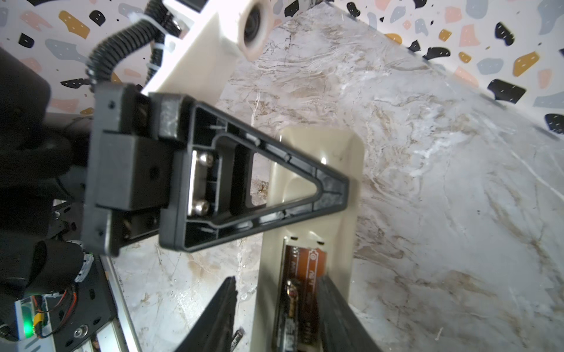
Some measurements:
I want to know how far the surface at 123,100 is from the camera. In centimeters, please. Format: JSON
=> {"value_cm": 7.5}
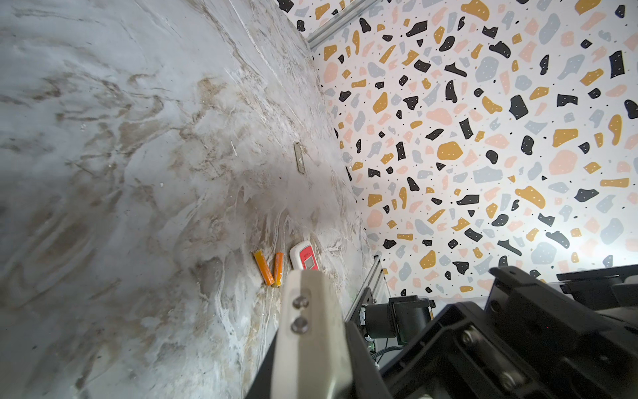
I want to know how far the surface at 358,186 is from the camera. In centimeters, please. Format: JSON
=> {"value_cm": 78.8}
